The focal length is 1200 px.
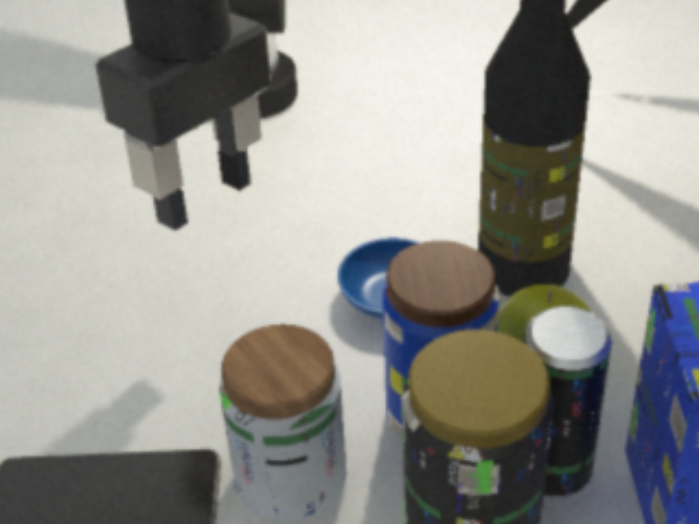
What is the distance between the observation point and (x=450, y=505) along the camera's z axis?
2.317 ft

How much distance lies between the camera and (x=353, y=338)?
920 mm

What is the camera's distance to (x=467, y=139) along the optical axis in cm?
110.1

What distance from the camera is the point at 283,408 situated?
72.3 centimetres

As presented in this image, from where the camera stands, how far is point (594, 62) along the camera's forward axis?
1.187 m

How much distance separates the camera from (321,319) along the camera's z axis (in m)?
0.937

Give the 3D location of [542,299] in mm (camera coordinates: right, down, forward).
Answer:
(137, 26, 842)

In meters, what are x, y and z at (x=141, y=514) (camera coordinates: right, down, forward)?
(-0.136, 0.165, 0.800)

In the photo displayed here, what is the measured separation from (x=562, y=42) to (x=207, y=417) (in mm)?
364

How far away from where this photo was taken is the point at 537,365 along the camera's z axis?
0.697 meters

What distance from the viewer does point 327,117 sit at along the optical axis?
44.68 inches

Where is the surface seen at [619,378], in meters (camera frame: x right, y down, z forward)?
(0.199, 0.086, 0.878)

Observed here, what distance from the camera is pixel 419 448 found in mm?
692
